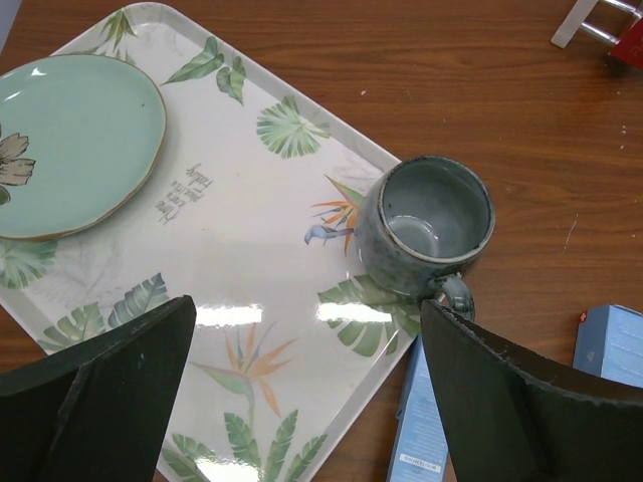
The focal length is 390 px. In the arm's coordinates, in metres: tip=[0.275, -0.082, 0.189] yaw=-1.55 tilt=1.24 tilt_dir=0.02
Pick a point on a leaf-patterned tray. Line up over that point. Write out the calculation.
Leaf-patterned tray: pixel (239, 223)
Where the gripper would land: (314, 360)
Error right in the image ≈ -0.067 m
Error up in the image ≈ 0.116 m
Image right, in the arm's axes = (cos(yaw), sin(yaw)) = (cos(-1.55), sin(-1.55)) = (0.021, -1.000)
Image up, in the arm's axes = (-sin(yaw), cos(yaw)) = (1.000, 0.021)
Move = error right * image right + error up * image up = -0.067 * (0.021, -1.000) + 0.116 * (1.000, 0.021) = (0.115, 0.069) m
New position = tip + move = (0.275, -0.082) + (0.115, 0.069) = (0.390, -0.013) m
Length of the move = sqrt(0.115^2 + 0.069^2) = 0.134 m
Lined up to begin with (within 0.02 m)? 0.134 >= 0.02, so no
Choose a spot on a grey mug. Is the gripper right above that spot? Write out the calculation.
Grey mug: pixel (427, 215)
Where the gripper would land: (314, 360)
Error right in the image ≈ 0.095 m
Error up in the image ≈ 0.117 m
Image right, in the arm's axes = (cos(yaw), sin(yaw)) = (cos(-1.55), sin(-1.55)) = (0.021, -1.000)
Image up, in the arm's axes = (-sin(yaw), cos(yaw)) = (1.000, 0.021)
Move = error right * image right + error up * image up = 0.095 * (0.021, -1.000) + 0.117 * (1.000, 0.021) = (0.119, -0.093) m
New position = tip + move = (0.275, -0.082) + (0.119, -0.093) = (0.394, -0.175) m
Length of the move = sqrt(0.119^2 + (-0.093)^2) = 0.151 m
Lined up (within 0.02 m)? 0.151 >= 0.02, so no
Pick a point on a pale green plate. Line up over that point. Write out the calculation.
Pale green plate: pixel (83, 115)
Where the gripper would land: (314, 360)
Error right in the image ≈ -0.222 m
Error up in the image ≈ 0.225 m
Image right, in the arm's axes = (cos(yaw), sin(yaw)) = (cos(-1.55), sin(-1.55)) = (0.021, -1.000)
Image up, in the arm's axes = (-sin(yaw), cos(yaw)) = (1.000, 0.021)
Move = error right * image right + error up * image up = -0.222 * (0.021, -1.000) + 0.225 * (1.000, 0.021) = (0.220, 0.227) m
New position = tip + move = (0.275, -0.082) + (0.220, 0.227) = (0.495, 0.145) m
Length of the move = sqrt(0.220^2 + 0.227^2) = 0.316 m
Lined up to begin with (within 0.02 m)? 0.316 >= 0.02, so no
